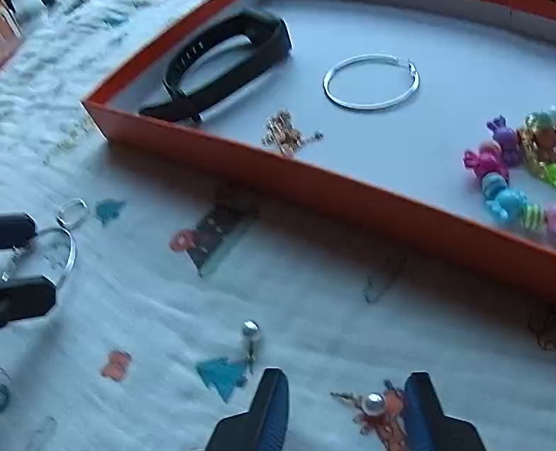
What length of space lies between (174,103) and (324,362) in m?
0.15

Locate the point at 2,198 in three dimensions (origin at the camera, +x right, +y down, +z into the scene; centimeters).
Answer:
(-18.3, -2.2, 24.7)

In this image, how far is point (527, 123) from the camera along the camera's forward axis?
159 mm

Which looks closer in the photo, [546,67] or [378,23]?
[546,67]

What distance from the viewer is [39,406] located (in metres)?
0.15

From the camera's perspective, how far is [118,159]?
0.756 ft

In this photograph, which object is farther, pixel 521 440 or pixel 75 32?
pixel 75 32

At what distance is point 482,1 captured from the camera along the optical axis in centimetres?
22.9

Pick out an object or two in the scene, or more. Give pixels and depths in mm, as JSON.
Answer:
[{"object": "pearl stud", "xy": [374, 403], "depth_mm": 123}, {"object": "tray", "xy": [412, 216], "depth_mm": 135}]

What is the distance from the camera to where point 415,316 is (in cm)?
13.8

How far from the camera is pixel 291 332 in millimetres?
145

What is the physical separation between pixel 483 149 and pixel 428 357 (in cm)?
9.0

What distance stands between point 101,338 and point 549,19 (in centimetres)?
29.3

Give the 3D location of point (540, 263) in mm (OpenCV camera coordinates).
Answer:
(78, 10, 113)

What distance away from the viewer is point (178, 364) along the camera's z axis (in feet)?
0.49

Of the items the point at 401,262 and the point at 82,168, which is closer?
the point at 401,262

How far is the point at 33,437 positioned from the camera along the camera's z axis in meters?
0.14

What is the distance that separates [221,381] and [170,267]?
0.06 m
